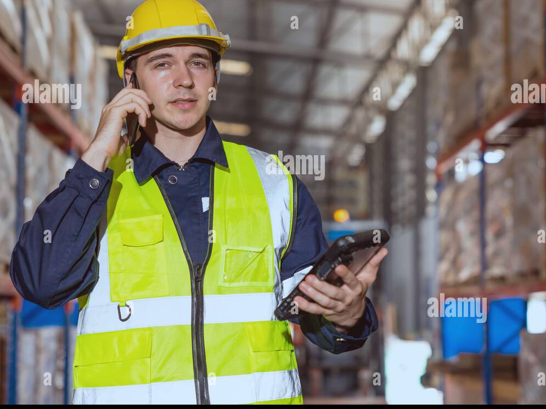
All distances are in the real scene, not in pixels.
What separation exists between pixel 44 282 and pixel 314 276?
2.33 ft

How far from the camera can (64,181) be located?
82.3 inches

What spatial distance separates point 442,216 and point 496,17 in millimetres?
2994

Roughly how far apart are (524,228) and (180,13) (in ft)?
16.8

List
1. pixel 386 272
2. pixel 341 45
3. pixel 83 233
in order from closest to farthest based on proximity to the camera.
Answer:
pixel 83 233 → pixel 386 272 → pixel 341 45

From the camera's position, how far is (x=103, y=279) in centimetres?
219

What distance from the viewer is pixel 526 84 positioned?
21.9 ft

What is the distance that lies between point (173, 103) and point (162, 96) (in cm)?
4

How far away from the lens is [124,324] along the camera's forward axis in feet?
7.01

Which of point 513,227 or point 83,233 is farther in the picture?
point 513,227

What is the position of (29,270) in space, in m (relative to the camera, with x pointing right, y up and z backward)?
(-0.65, -0.17, -2.08)

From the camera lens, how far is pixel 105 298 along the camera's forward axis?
2177 millimetres

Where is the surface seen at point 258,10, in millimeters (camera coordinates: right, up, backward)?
(-327, 4283, -17024)

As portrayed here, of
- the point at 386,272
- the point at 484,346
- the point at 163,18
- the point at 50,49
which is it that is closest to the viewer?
the point at 163,18

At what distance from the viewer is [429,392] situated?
12002 millimetres

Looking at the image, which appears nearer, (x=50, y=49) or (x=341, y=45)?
(x=50, y=49)

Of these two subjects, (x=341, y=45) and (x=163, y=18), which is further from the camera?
(x=341, y=45)

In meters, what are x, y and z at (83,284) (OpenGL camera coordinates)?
(-0.52, -0.22, -2.15)

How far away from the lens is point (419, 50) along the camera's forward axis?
15.7 meters

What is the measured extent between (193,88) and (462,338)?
9266 millimetres

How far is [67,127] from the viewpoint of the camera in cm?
767

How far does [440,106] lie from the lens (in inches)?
390

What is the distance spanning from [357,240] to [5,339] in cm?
395
